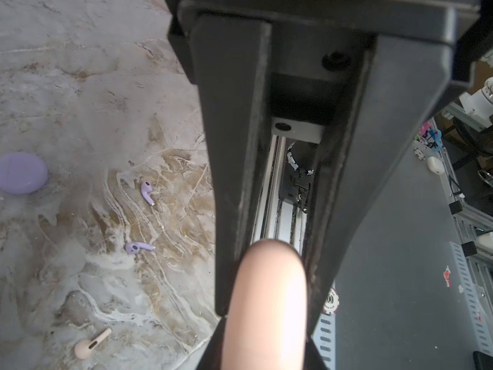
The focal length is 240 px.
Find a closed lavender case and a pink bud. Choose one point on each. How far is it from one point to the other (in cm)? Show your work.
Closed lavender case: at (19, 173), depth ≈ 27.4 cm
Pink bud: at (92, 344), depth ≈ 23.9 cm
Gap across the image ≈ 19.5 cm
Depth gap = 27.4 - 23.9 = 3.5 cm
Straight-line distance = sqrt(gap across the image^2 + depth gap^2) = sqrt(19.5^2 + 3.5^2) = 19.8 cm
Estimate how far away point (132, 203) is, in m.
0.327
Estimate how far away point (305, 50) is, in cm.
6.9
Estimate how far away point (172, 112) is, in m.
0.422
